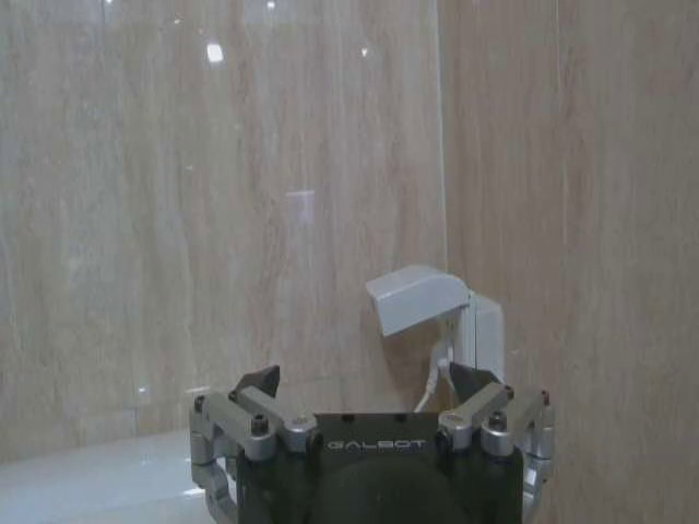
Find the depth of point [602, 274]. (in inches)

approximately 11.0 inches

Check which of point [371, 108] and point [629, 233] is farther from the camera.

point [371, 108]

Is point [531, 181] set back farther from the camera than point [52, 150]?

no

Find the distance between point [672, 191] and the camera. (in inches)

approximately 8.8 inches

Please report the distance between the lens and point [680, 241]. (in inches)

approximately 8.7 inches

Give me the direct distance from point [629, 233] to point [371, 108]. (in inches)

approximately 14.7 inches

